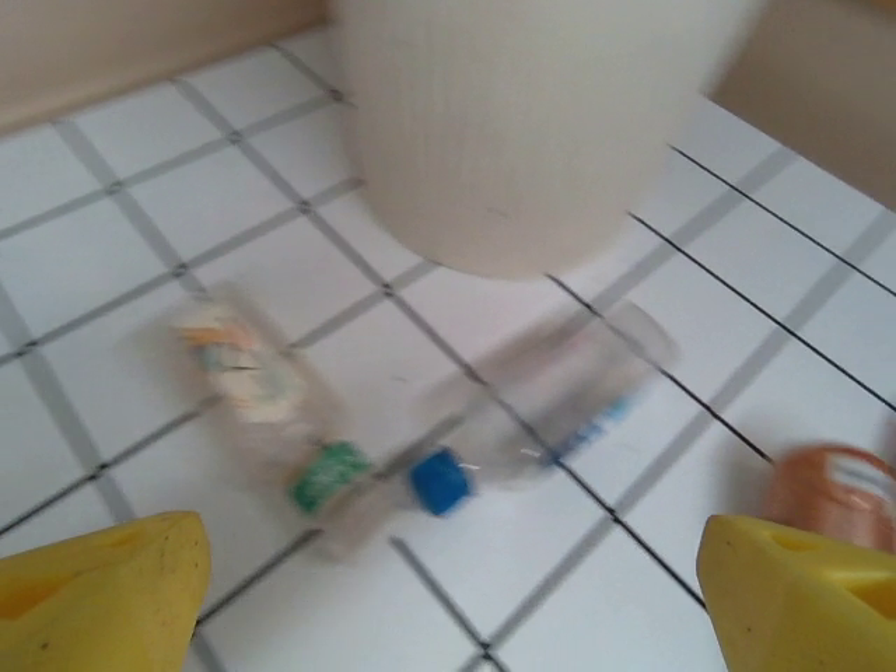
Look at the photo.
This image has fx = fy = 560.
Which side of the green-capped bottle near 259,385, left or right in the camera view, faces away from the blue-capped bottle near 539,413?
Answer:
Left
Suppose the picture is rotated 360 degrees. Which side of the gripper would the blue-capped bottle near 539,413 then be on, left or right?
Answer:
Right
